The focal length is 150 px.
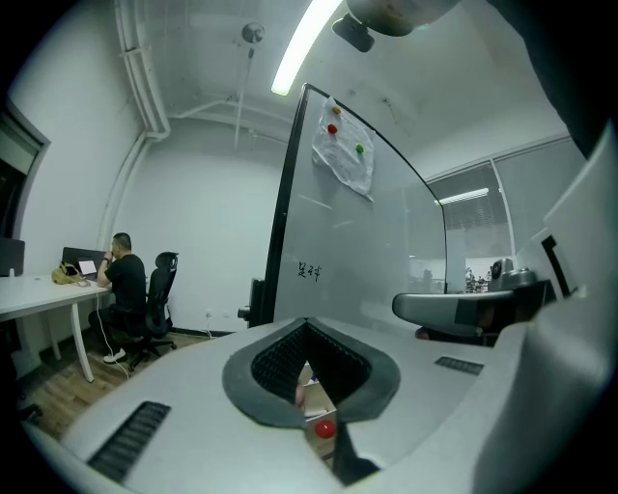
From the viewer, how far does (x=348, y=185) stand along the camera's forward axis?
32.8 centimetres

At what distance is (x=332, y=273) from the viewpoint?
0.943 ft

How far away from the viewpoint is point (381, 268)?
0.374 meters

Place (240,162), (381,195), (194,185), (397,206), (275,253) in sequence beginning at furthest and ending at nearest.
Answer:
1. (240,162)
2. (194,185)
3. (397,206)
4. (381,195)
5. (275,253)

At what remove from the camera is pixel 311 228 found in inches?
10.59

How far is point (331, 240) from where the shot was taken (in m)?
0.291

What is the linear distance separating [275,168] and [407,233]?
7.725 feet

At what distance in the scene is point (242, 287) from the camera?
1839 millimetres

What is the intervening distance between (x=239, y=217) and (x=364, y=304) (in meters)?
1.994

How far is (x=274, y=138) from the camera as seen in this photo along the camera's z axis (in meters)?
2.174

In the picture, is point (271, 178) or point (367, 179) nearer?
point (367, 179)

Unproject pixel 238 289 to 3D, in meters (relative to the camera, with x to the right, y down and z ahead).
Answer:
(-0.941, 0.577, 1.809)

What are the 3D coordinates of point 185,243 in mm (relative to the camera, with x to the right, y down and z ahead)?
(-1542, -44, 1509)

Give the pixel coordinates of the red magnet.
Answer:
(325, 429)

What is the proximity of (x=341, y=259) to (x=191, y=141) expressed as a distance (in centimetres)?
274.8

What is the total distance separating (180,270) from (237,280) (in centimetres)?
74.6

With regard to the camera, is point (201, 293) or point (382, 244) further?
point (201, 293)

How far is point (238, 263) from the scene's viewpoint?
1840mm
